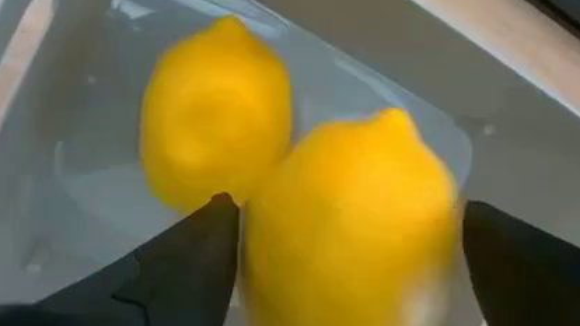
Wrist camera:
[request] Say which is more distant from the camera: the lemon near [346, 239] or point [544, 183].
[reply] point [544, 183]
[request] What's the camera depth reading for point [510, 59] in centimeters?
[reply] 20.8
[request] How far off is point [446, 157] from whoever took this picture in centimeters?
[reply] 20.9
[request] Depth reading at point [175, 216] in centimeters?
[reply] 18.6
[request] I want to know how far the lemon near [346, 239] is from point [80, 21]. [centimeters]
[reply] 12.7
